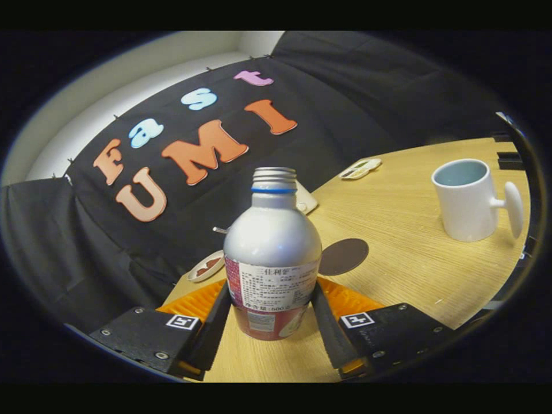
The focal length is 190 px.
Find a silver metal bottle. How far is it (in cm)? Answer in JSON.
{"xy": [271, 253], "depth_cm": 9.7}
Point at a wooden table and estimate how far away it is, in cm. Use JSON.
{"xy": [410, 271], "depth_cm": 15.1}
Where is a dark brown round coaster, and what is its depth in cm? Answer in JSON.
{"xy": [344, 256], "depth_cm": 26.9}
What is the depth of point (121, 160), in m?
0.815
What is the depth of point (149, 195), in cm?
87.7
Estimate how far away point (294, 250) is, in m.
0.099
